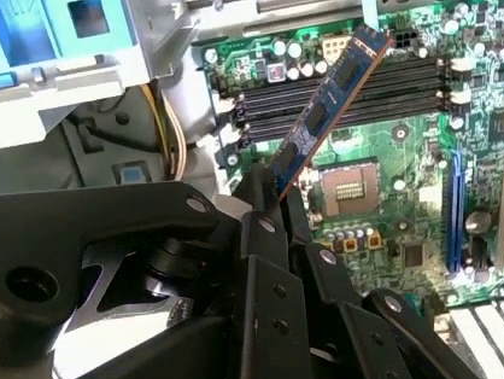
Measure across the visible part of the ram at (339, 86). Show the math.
Actual span: about 5.3 cm
Edges: (277, 179), (377, 31)
Apparent span = sqrt((377 - 277)^2 + (179 - 31)^2) = 179 px
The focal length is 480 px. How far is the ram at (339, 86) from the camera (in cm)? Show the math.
Distance = focal length * actual span / apparent span = 480 * 5.3 / 179 = 14.2 cm
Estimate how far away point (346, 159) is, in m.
0.340
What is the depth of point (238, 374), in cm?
7.0
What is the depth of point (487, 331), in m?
0.378
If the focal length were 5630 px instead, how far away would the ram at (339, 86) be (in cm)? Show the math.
Distance = focal length * actual span / apparent span = 5630 * 5.3 / 179 = 166.7 cm
